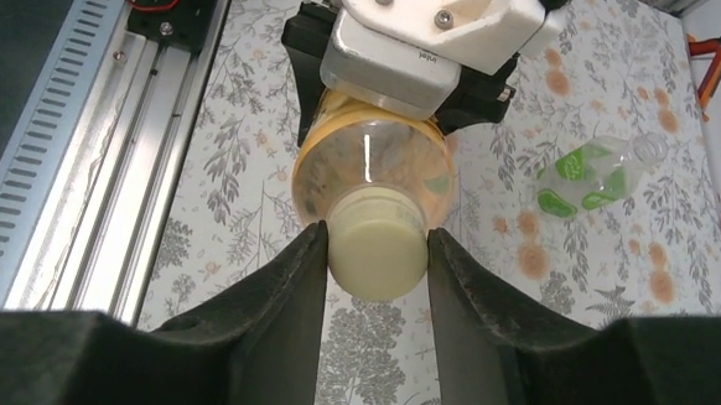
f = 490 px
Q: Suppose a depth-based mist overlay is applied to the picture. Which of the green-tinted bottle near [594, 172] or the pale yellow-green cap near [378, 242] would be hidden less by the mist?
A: the pale yellow-green cap
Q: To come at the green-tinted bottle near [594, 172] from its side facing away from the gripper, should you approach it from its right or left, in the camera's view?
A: right
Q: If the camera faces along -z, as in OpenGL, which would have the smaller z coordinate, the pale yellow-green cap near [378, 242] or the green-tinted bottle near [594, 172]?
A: the green-tinted bottle
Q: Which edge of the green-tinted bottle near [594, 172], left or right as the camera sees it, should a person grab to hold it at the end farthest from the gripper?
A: right
